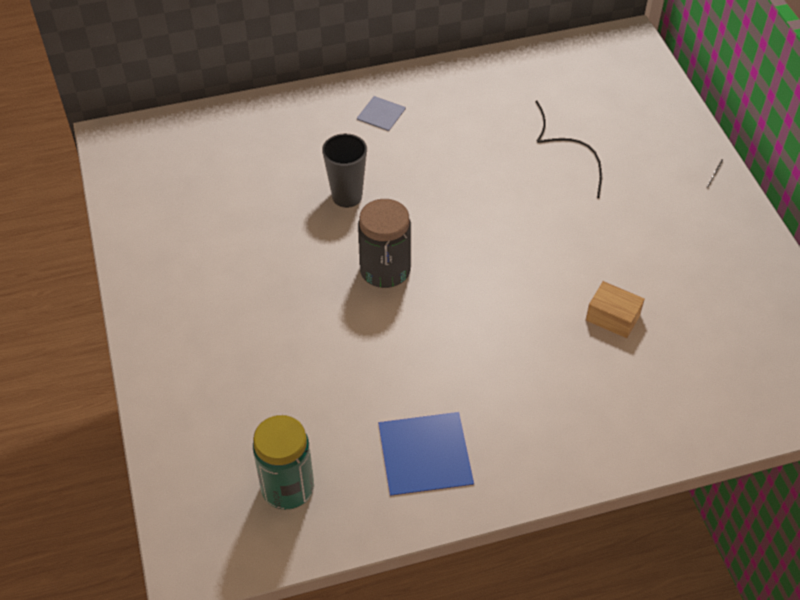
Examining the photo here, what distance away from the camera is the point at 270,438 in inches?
52.31

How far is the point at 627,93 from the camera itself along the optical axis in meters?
1.88

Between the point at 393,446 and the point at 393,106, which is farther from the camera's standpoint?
the point at 393,106

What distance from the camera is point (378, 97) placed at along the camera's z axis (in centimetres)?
187.0

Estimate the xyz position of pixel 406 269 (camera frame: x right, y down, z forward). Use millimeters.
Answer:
(9, -43, 1612)

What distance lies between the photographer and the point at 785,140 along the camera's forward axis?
5.632 feet

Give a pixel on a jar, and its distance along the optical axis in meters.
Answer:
(283, 462), 1.318 meters

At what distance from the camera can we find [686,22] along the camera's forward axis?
76.53 inches

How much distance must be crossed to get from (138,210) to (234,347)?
307 mm

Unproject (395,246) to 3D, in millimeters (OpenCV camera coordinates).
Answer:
(-6, -73, 1553)

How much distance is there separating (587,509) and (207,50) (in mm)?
956

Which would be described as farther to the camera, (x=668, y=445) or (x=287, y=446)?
(x=668, y=445)

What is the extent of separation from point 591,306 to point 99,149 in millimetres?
820

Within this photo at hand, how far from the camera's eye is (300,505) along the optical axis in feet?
4.61

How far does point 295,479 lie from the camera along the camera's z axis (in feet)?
4.44

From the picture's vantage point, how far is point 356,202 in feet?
5.64

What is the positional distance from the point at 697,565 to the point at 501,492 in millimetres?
1036

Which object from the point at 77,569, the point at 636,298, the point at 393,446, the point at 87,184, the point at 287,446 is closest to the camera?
the point at 287,446
